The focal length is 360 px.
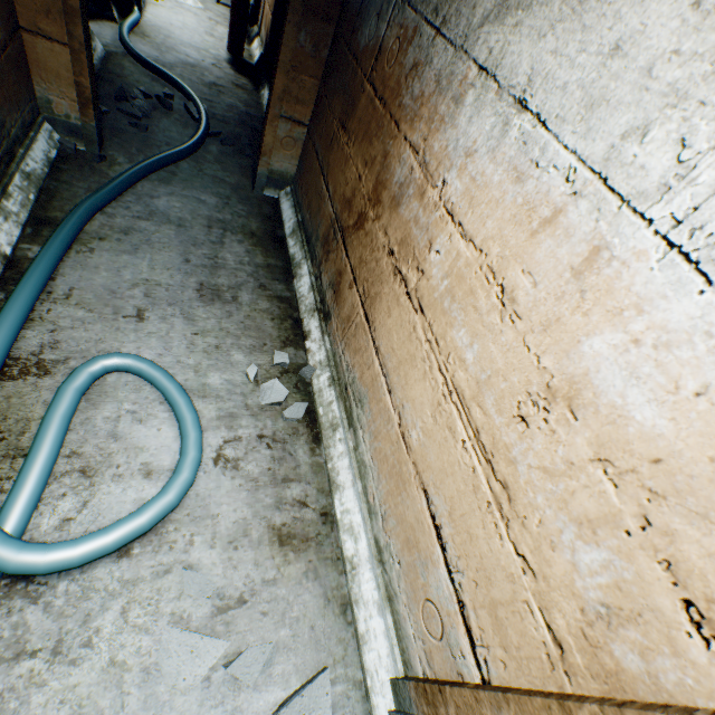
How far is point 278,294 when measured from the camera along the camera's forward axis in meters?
2.48

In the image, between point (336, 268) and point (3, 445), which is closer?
point (3, 445)

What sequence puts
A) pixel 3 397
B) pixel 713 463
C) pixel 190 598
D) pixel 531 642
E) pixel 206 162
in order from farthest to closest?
pixel 206 162, pixel 3 397, pixel 190 598, pixel 531 642, pixel 713 463

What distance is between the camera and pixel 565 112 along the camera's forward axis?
0.86 meters

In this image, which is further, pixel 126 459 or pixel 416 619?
pixel 126 459

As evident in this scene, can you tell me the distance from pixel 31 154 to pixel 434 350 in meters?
2.72

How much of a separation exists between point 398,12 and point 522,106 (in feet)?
3.62

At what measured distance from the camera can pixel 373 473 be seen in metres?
1.60

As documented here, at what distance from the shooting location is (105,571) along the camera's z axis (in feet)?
4.25

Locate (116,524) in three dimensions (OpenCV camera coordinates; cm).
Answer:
(-86, 60, 127)

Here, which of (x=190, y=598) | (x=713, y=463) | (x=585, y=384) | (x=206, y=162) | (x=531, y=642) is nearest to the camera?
(x=713, y=463)

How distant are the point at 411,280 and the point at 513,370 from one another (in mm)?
596

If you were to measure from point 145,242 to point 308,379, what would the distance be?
1.37 meters

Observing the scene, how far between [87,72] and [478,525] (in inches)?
128

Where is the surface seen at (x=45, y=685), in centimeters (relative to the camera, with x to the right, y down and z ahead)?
(-95, 100, 109)

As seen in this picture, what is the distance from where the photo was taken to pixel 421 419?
4.27ft

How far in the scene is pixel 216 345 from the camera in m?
2.04

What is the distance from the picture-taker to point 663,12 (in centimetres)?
69

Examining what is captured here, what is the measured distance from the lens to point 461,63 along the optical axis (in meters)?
1.20

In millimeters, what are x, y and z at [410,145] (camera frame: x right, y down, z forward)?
(216, -863, 1458)

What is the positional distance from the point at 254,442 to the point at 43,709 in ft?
3.42

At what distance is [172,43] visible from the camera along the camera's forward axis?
4.29 metres

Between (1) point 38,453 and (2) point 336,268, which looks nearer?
(1) point 38,453
